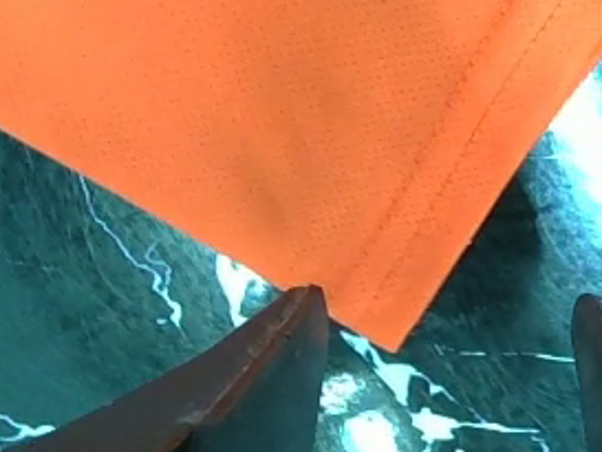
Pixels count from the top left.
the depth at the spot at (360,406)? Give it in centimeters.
Around 18.3 centimeters.

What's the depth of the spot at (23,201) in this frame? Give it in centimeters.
Around 18.0 centimeters.

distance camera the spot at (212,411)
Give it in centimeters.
Around 9.6 centimeters.

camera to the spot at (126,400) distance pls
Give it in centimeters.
Around 10.2 centimeters.

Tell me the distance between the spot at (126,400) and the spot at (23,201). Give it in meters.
Around 0.089 meters.

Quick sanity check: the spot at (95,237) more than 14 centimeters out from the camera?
Yes.

